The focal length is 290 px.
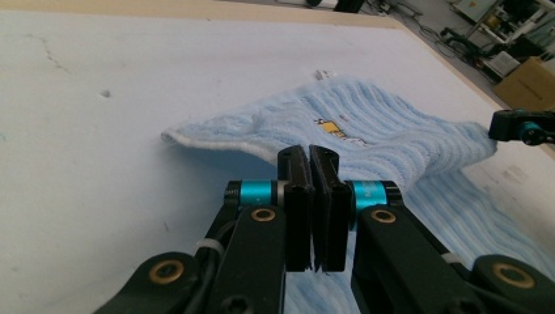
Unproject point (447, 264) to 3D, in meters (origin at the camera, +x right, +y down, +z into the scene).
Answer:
(0.033, 0.021, 0.054)

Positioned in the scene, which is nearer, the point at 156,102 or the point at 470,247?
the point at 156,102

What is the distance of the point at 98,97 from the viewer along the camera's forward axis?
183mm

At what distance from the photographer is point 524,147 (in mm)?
399

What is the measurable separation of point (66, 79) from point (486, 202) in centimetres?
36.1

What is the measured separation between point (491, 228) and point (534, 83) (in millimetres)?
2824

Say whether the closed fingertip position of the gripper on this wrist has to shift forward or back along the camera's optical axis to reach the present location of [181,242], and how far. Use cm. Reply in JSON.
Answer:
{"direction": "forward", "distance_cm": 3.3}

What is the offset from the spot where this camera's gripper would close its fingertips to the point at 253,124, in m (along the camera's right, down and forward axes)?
(-0.026, -0.030, 0.082)

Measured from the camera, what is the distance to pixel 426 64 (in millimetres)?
453

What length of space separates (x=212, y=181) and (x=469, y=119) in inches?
14.49

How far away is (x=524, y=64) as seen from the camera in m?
2.34

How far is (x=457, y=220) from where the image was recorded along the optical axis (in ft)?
0.77

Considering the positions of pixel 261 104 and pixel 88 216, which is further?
pixel 261 104

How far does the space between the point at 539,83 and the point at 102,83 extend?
3.04 meters

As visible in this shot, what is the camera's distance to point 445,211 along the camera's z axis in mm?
237

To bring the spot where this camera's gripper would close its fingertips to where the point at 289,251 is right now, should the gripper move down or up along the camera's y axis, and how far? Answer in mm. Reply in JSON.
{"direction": "down", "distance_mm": 20}

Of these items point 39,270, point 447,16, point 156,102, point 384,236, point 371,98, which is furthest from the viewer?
point 447,16

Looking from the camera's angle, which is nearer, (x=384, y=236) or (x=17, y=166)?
(x=384, y=236)

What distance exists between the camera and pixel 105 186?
0.15 meters

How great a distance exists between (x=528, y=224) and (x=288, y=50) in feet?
0.99

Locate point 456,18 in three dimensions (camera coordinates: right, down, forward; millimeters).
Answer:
(2274, -1762, 3590)

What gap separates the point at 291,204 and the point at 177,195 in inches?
4.08

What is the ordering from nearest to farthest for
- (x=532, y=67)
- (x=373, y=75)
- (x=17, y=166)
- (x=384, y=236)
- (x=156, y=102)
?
(x=384, y=236)
(x=17, y=166)
(x=156, y=102)
(x=373, y=75)
(x=532, y=67)

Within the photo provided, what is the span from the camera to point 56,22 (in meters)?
0.21

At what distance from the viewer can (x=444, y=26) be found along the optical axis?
3.21 metres

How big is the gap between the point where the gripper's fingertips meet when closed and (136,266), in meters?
0.09

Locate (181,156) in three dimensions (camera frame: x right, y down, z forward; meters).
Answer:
(-0.061, -0.001, 0.179)
